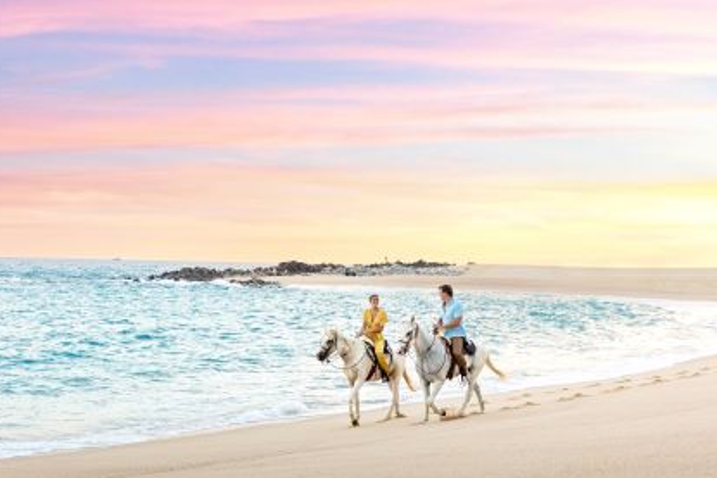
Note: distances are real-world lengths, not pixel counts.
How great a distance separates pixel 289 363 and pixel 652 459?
20392mm

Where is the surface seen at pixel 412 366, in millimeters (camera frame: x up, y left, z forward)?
(-4019, -1668, 28208)

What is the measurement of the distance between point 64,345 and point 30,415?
13687 mm

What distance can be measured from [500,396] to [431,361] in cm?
404

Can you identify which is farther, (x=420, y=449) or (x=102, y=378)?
(x=102, y=378)

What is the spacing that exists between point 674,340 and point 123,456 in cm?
2672

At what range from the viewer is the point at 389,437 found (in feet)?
43.2

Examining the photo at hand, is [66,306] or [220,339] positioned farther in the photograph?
[66,306]

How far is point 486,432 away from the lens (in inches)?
457

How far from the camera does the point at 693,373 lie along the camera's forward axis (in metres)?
20.9

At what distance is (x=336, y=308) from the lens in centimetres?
5740

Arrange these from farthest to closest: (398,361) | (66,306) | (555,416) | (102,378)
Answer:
(66,306) → (102,378) → (398,361) → (555,416)

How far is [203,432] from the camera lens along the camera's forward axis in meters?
15.4

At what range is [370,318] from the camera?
57.9ft

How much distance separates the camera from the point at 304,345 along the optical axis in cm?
3194

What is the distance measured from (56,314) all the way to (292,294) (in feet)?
103

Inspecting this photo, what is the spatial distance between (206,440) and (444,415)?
4528 millimetres

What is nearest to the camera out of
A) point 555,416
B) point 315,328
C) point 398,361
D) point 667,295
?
point 555,416

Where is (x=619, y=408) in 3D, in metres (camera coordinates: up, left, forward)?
(-2.44, -3.74, 13.13)

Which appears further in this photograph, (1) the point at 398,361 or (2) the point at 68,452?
(1) the point at 398,361

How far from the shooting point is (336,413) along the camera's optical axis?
716 inches

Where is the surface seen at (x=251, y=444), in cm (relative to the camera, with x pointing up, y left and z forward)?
(-308, 160, 1327)

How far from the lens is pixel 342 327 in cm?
4348
